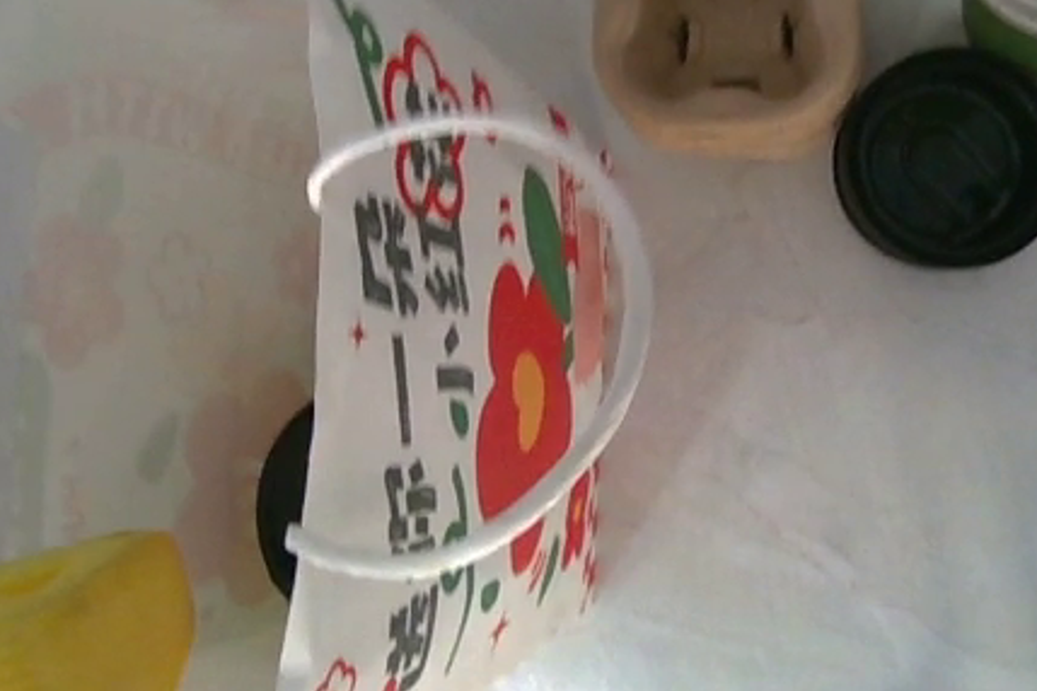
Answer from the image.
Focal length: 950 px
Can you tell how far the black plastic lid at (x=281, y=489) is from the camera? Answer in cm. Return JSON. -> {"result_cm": 33.7}
